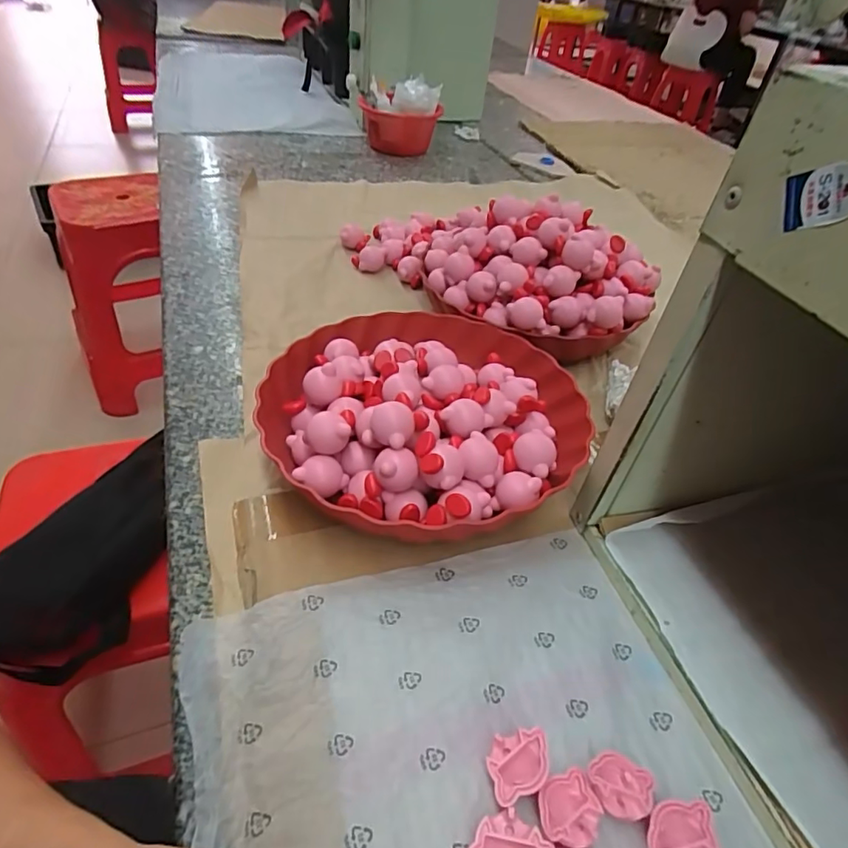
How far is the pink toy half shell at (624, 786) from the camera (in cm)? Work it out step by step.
Opposite edges: (619, 753), (620, 820)
Physical size ≈ 3.2 cm
Size in pixels = √((620 − 619)² + (820 − 753)²) = 67 px
Focal length ≈ 540 px
Depth = focal length × physical size ÷ size in pixels = 540 × 3.2 ÷ 67 = 25.8 cm
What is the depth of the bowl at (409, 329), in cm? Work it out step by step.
Opposite edges: (254, 427), (593, 427)
Physical size ≈ 25.9 cm
Size in pixels = 593 − 254 = 339 px
Depth = focal length × physical size ÷ size in pixels = 540 × 25.9 ÷ 339 = 41.3 cm
